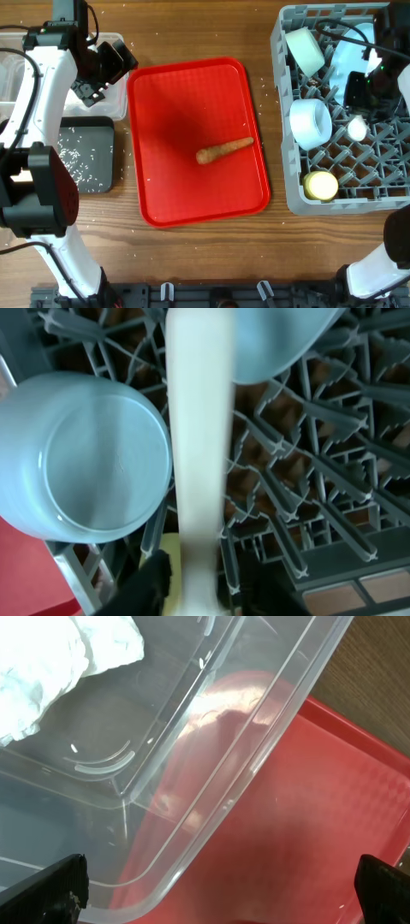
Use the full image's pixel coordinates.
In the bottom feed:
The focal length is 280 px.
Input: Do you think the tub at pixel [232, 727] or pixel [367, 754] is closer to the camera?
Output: the tub at pixel [232, 727]
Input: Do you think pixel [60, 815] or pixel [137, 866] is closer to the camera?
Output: pixel [60, 815]
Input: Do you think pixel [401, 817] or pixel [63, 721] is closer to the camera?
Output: pixel [63, 721]
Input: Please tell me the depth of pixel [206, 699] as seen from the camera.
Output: 19.1 cm.
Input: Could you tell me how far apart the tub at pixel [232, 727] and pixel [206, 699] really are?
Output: About 3.0 cm, straight-line.
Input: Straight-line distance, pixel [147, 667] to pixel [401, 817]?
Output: I'd say 31.7 cm.
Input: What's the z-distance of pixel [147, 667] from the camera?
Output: It's about 17.8 cm away.
